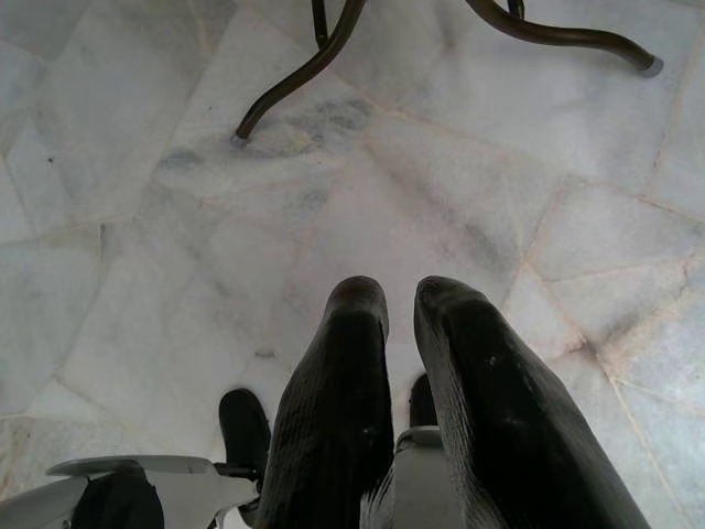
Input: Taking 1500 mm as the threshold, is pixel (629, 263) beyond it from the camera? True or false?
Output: false
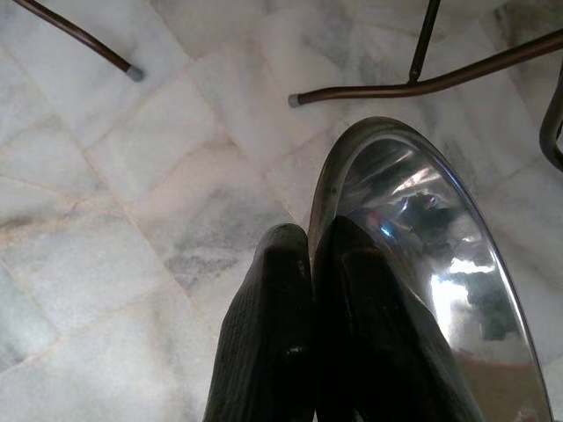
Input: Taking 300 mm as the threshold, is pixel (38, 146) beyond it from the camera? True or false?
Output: true
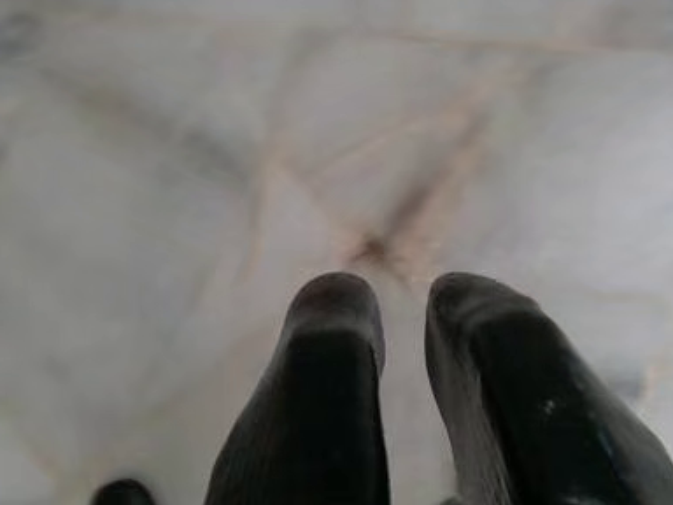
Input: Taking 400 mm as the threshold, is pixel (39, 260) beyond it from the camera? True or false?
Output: true
